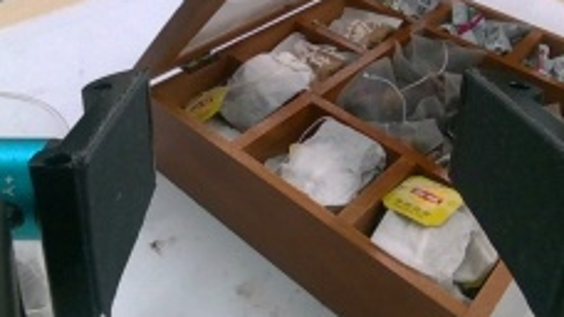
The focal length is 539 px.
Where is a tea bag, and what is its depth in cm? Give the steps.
Location: (332, 164)
Edge pixels: (303, 141), (364, 184)
Span in pixels = sqrt((364 - 303)^2 + (184 - 141)^2) = 75 px
Real span: about 3.6 cm
Depth = focal length * real span / span in pixels = 539 * 3.6 / 75 = 25.9 cm
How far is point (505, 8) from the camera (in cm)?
53.5
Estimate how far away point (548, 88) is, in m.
0.330
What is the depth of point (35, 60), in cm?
39.3
